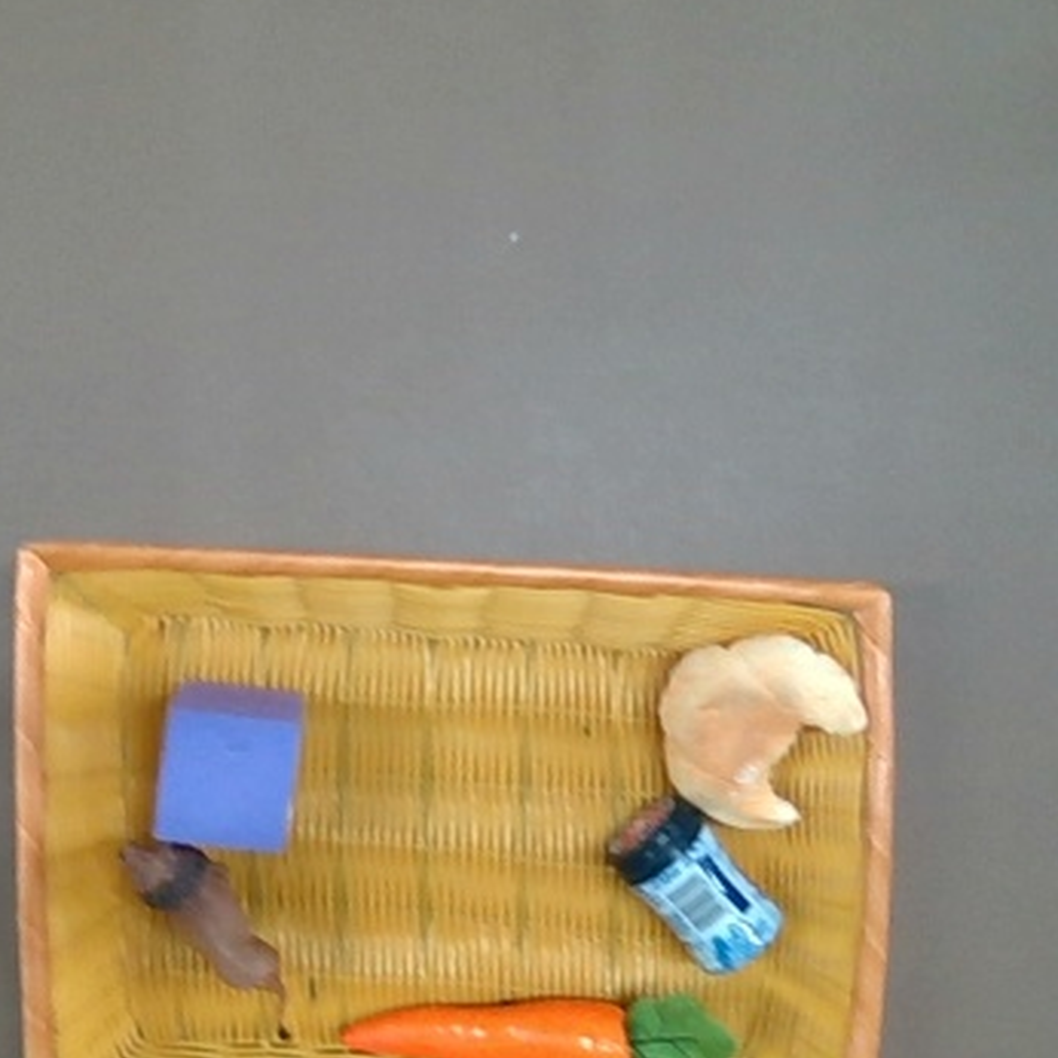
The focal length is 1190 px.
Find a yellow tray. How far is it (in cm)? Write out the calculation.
Position in the image: (481, 747)
Opposite edges: (21, 853), (889, 881)
Size in pixels = √((889 − 21)² + (881 − 853)²) = 868 px
Actual size ≈ 39.6 cm
Distance = focal length × actual size / size in pixels = 1190 × 39.6 / 868 = 54.3 cm
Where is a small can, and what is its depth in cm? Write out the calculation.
Position in the image: (674, 860)
Opposite edges: (637, 818), (757, 952)
Size in pixels = √((757 − 637)² + (952 − 818)²) = 180 px
Actual size ≈ 8.4 cm
Distance = focal length × actual size / size in pixels = 1190 × 8.4 / 180 = 55.5 cm
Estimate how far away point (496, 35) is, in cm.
57.1
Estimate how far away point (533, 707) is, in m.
0.593
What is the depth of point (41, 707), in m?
0.523
